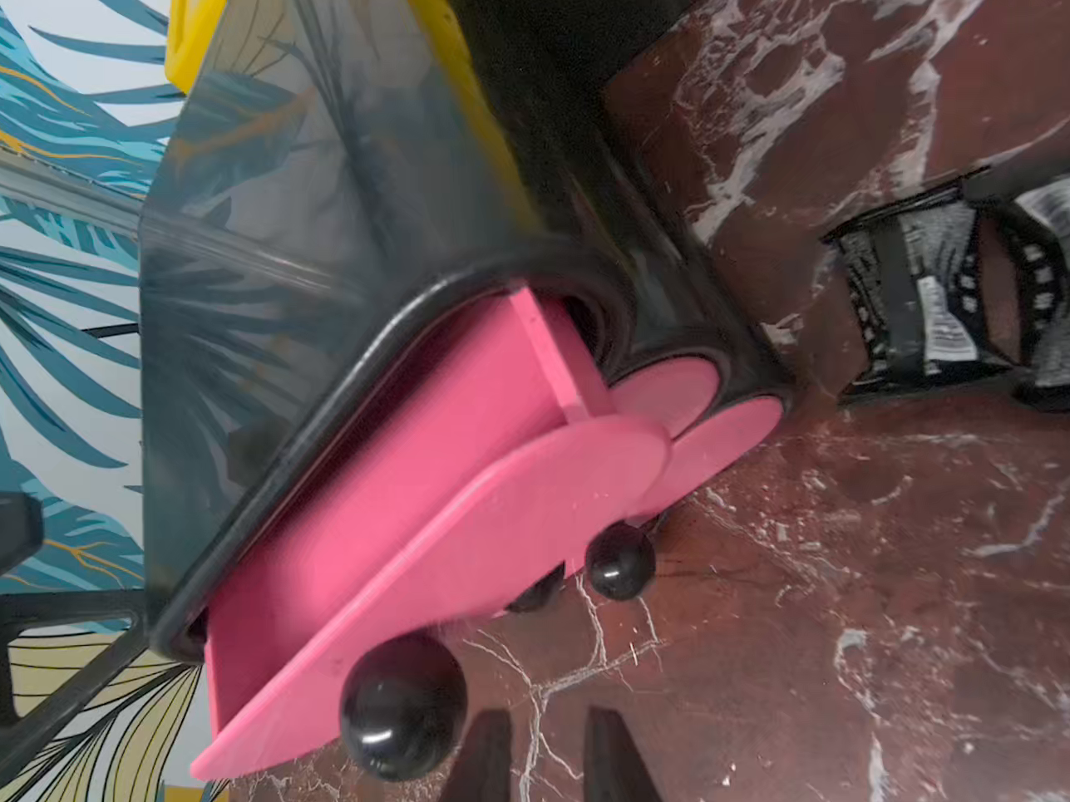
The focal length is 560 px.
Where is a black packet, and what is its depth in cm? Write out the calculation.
Position in the image: (908, 247)
Endpoints: (883, 207), (927, 392)
Size in the image = √((927 − 883)² + (392 − 207)²) = 190 px
Real size ≈ 6.5 cm
Depth = focal length × real size ÷ size in the image = 560 × 6.5 ÷ 190 = 19.2 cm
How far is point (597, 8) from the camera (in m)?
0.283
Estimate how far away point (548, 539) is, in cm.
13.0
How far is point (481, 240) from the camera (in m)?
0.108
